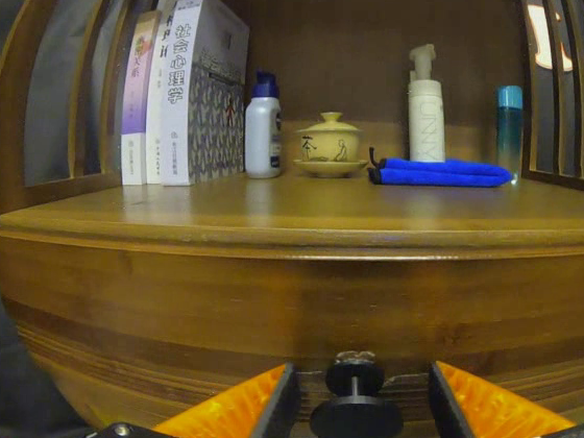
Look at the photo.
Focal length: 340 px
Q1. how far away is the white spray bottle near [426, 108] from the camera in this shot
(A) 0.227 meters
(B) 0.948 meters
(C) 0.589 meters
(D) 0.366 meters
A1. D

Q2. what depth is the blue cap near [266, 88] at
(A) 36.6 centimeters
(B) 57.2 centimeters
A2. A

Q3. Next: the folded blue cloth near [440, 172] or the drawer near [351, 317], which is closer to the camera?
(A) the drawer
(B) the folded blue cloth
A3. A

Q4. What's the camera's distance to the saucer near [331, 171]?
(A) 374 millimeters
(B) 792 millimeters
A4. A

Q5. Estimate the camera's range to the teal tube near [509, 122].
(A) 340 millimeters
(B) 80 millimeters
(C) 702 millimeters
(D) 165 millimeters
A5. A

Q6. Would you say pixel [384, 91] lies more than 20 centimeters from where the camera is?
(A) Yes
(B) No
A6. A

